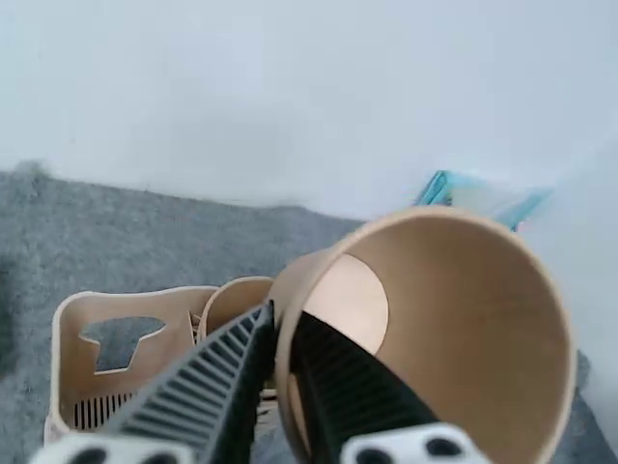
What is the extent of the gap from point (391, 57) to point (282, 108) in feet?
0.403

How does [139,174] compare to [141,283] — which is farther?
[139,174]

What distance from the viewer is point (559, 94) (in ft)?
1.761

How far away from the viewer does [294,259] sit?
19.72 inches

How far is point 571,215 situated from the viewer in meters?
0.667

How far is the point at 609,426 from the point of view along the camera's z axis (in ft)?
1.928

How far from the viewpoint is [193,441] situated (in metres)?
0.077

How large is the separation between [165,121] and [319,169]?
0.634 feet

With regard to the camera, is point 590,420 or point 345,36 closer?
point 345,36

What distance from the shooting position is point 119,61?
1.272 feet

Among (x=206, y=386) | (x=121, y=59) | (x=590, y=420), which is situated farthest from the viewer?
(x=590, y=420)

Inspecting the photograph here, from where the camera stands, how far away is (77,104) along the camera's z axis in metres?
0.408

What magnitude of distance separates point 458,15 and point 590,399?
21.46 inches

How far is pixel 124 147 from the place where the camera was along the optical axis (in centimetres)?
45.4

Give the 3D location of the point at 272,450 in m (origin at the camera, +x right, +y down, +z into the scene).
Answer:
(-0.029, 0.184, 0.370)

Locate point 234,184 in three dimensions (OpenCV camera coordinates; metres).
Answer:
(-0.090, -0.060, 0.532)

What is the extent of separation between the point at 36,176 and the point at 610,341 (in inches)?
28.99

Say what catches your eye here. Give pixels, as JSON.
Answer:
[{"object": "paper cup", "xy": [454, 329]}]
